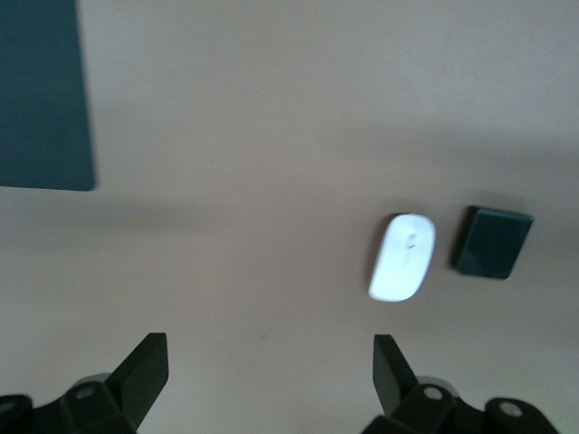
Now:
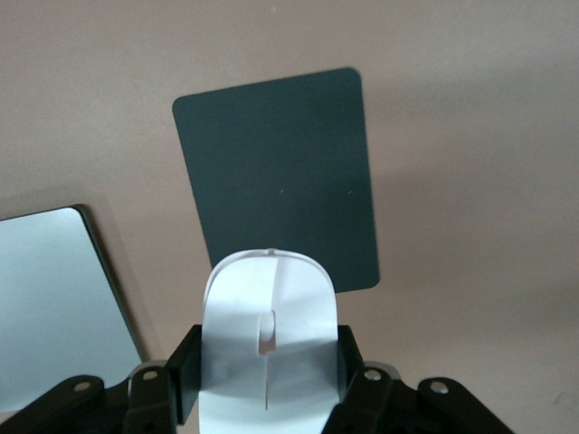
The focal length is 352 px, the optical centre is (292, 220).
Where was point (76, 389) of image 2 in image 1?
on the gripper
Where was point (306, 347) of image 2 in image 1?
out of view
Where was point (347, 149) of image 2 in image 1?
[59, 45]
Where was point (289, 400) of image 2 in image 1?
out of view
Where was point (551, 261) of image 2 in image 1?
[257, 204]
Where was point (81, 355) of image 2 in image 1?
out of view
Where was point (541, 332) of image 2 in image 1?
[249, 271]
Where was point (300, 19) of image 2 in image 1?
out of view
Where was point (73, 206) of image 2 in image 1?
out of view
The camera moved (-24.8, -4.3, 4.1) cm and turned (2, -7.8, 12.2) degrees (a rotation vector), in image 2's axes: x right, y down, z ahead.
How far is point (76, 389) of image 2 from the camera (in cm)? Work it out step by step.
Same point in image 1: it moves with the camera, so can't triangulate
Depth ≈ 10.3 cm
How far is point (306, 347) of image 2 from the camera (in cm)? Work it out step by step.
Same point in image 1: out of view, so can't triangulate
Depth ≈ 14.0 cm
